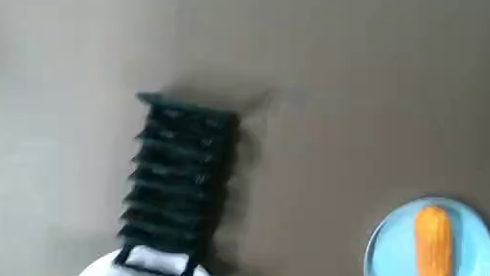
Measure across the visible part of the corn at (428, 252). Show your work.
Real size ~ 4.8 cm
Edges: (415, 252), (451, 252)
Size in pixels = 451 - 415 = 36 px
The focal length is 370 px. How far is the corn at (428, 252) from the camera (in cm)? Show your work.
Depth = focal length * real size / size in pixels = 370 * 4.8 / 36 = 49.3 cm
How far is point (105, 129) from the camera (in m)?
0.523
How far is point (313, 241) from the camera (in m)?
0.544
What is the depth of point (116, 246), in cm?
54.7
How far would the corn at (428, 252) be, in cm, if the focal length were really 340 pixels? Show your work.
Depth = focal length * real size / size in pixels = 340 * 4.8 / 36 = 45.3 cm
